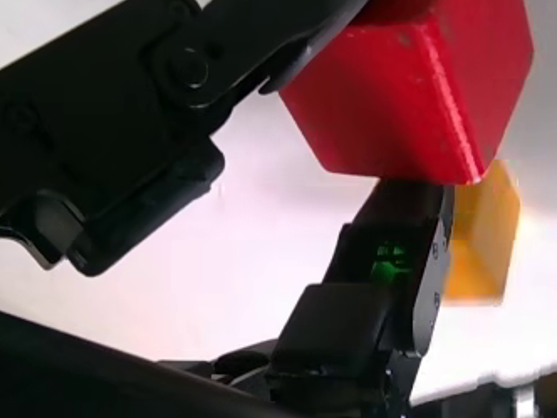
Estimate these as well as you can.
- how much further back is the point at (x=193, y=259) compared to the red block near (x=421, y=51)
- 305 millimeters
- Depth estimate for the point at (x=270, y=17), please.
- 97 millimeters
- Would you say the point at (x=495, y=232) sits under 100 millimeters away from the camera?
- no
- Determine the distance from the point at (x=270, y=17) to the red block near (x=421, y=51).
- 32 millimeters
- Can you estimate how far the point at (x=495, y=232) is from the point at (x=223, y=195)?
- 144 millimeters
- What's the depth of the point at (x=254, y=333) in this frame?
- 491 millimeters
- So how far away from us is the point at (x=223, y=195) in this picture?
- 351 millimeters
